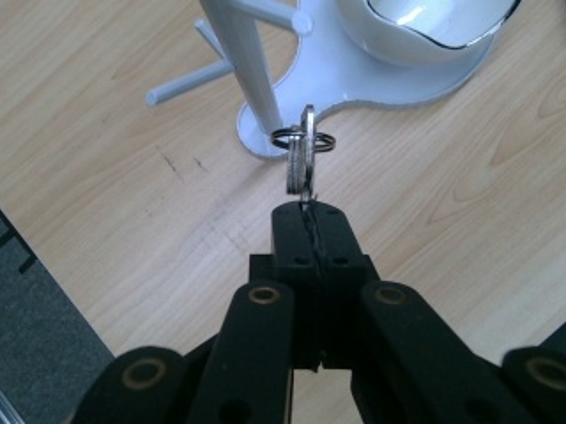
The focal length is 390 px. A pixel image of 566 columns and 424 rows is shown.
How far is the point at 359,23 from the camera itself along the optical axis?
26.5 cm

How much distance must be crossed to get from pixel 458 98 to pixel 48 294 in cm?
102.7

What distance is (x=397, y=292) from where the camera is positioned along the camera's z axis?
7.7cm

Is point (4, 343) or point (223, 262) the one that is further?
point (4, 343)

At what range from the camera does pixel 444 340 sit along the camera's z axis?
6.3cm

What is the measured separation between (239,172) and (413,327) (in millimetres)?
282

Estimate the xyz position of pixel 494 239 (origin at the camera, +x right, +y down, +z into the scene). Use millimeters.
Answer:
(172, 22, 320)

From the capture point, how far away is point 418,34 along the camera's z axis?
0.25 metres

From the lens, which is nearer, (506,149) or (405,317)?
(405,317)

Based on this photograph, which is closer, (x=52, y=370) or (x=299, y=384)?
(x=299, y=384)

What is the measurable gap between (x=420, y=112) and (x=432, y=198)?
7.5 cm

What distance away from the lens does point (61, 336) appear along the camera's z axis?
94.8cm

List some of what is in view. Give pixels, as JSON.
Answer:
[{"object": "dark split ring", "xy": [326, 143]}]

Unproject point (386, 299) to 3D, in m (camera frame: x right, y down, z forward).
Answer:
(0.020, 0.017, 0.075)

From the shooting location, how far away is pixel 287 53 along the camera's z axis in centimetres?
34.3

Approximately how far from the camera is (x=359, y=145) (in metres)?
0.33

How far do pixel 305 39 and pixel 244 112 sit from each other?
0.268 feet

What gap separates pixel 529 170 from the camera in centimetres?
32.4
